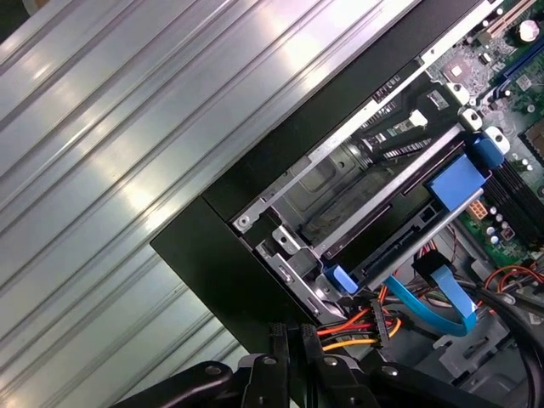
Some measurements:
Has the spot at x=143, y=382 got more than 70 centimetres of space between it and the camera? Yes or no?

No

Report the depth difference of the spot at x=118, y=308 with respect to the spot at x=468, y=197. (in cm)

15.1 centimetres

depth from camera for the spot at x=149, y=191
(in cm)

33.7 centimetres

How far away from the viewer does the spot at x=210, y=322 sit in cm?

34.3 centimetres

I'd like the distance from the camera to the spot at x=538, y=237. (in cm)

32.3 centimetres

What depth does the camera see the spot at x=17, y=189 at in cm?

33.3 centimetres

How far from the spot at x=17, y=189 is the spot at x=118, y=308 in cm?

15.7 centimetres

Please give distance of the spot at x=143, y=382 from the spot at x=210, y=322. (in cm)

9.4 centimetres

